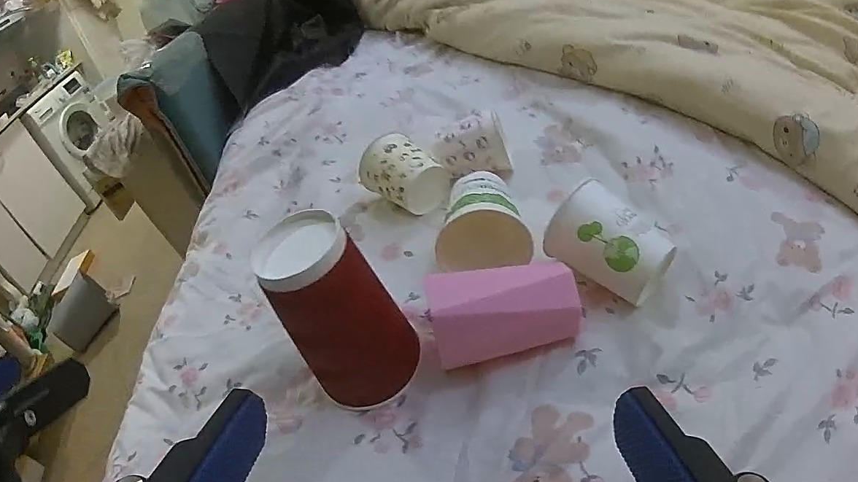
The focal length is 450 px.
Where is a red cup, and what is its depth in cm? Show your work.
Pixel: (349, 330)
Edges: (293, 340), (379, 280)
Size in pixels = sqrt((379 - 293)^2 + (340 - 280)^2) = 105 px
Real size: about 6.6 cm
Depth = focal length * real size / size in pixels = 450 * 6.6 / 105 = 28.3 cm
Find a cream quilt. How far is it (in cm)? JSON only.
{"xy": [783, 34], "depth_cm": 39.0}
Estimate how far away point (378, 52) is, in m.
0.804
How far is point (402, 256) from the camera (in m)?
0.406
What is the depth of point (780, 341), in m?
0.237
